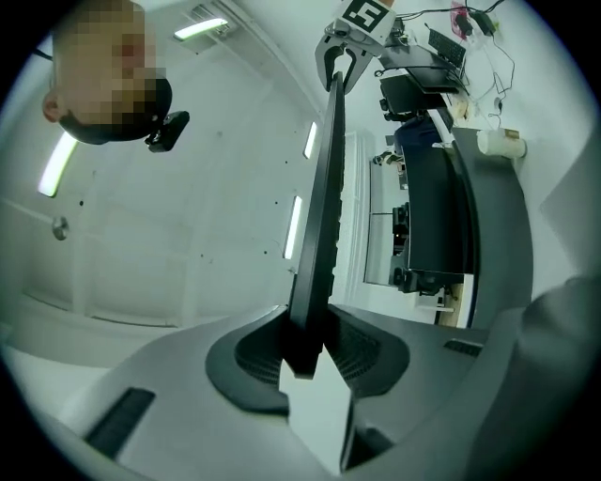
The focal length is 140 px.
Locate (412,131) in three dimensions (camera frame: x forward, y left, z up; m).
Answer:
(1.037, -1.121, 1.075)

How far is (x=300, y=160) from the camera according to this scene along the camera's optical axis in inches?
135.45

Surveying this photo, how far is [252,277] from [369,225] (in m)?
3.12

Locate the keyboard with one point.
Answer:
(319, 216)

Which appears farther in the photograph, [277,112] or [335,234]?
[277,112]

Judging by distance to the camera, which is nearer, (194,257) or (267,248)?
(194,257)

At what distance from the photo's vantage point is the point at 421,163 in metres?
0.50

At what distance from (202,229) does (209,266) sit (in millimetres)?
565

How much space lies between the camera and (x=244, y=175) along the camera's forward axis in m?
2.37

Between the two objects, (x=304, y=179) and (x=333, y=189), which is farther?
(x=304, y=179)

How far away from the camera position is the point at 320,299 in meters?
0.09

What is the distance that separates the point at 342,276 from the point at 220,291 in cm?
251.0

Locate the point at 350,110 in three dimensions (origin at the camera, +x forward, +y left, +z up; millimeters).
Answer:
(2980, -1284, 3422)

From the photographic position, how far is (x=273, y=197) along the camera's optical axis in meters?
2.98

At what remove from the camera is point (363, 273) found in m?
3.33

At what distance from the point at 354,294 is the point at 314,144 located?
4179 millimetres

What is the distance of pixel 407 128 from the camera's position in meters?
1.07

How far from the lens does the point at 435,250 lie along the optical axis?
41.1 centimetres
